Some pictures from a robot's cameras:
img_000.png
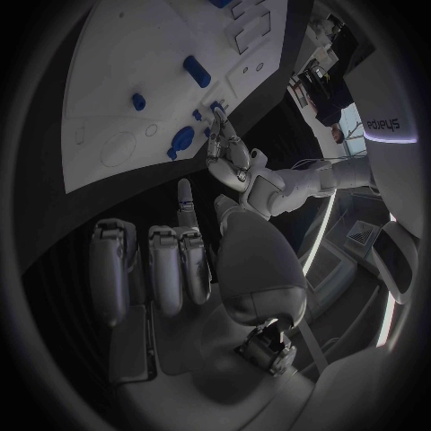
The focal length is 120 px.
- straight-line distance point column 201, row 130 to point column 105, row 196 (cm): 28.0
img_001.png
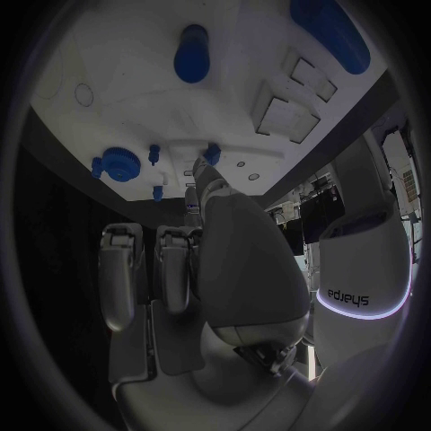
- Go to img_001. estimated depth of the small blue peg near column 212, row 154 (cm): 14.6
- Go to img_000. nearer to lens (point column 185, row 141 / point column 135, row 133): point column 135, row 133
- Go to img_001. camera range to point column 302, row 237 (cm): 102.4
